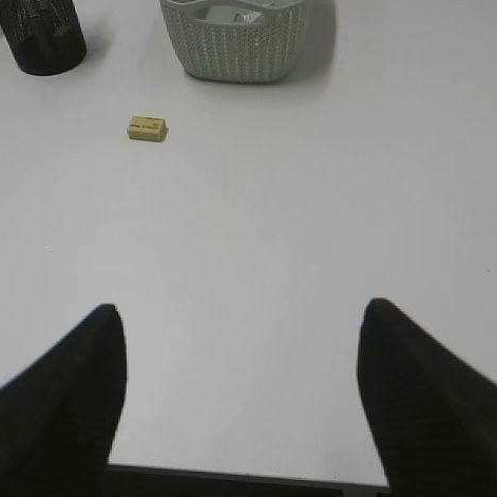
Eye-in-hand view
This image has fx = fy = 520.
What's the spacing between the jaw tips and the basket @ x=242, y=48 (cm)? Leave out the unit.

42.5

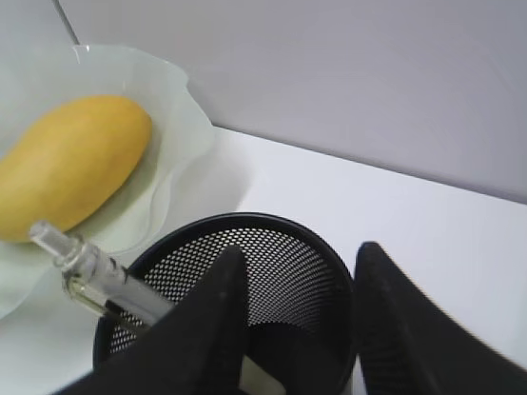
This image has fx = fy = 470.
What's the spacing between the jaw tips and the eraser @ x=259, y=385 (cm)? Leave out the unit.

7.7

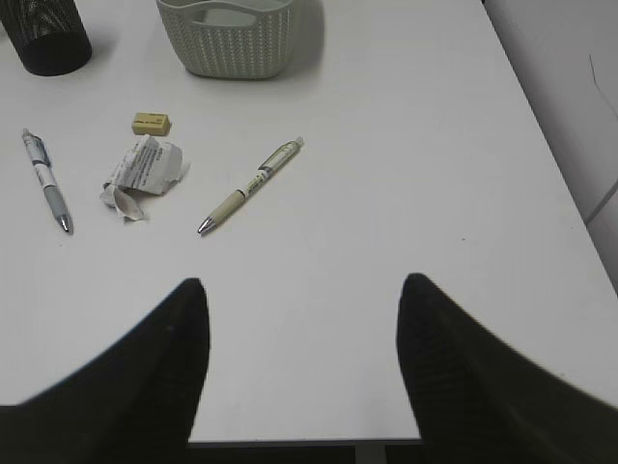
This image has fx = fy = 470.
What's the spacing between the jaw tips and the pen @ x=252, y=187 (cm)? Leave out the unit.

31.8

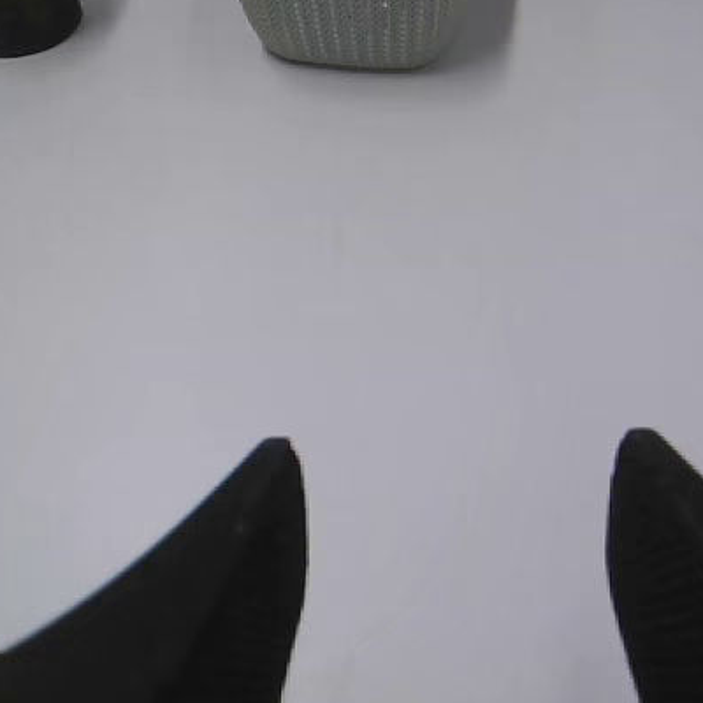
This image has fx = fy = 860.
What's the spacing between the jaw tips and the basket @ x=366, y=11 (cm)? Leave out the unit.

42.5

